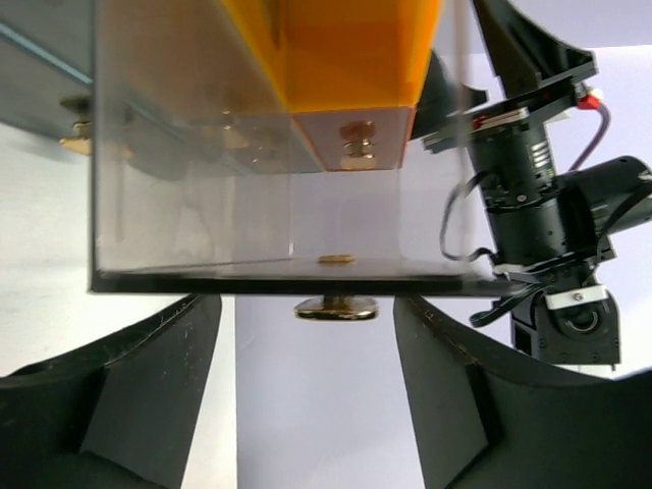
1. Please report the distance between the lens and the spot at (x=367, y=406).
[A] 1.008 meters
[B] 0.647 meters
B
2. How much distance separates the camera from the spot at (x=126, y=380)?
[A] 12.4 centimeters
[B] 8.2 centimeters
B
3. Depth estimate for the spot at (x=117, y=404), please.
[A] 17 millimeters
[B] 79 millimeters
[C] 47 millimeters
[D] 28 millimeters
B
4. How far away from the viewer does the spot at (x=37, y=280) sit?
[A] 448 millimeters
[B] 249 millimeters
B
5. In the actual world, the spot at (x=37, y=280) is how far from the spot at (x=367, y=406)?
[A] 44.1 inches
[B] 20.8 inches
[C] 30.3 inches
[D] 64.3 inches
B
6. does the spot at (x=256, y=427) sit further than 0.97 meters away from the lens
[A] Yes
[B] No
B
